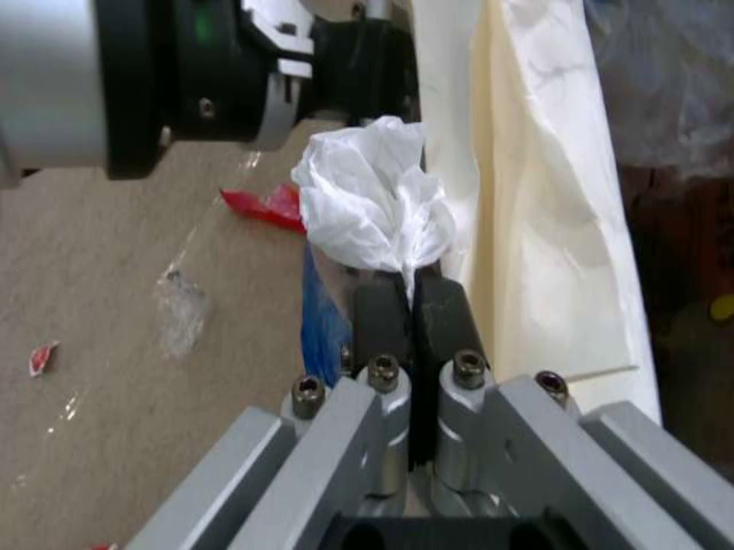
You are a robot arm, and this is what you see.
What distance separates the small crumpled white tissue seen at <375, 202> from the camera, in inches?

Approx. 5.3 inches

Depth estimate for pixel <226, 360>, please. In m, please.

Approx. 0.586 meters

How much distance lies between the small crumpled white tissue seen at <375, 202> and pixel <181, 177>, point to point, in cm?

Approx. 76.4 centimeters

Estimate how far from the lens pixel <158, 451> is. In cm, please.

Approx. 54.9 centimeters

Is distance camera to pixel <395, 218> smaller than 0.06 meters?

No

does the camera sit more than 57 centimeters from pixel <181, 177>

Yes

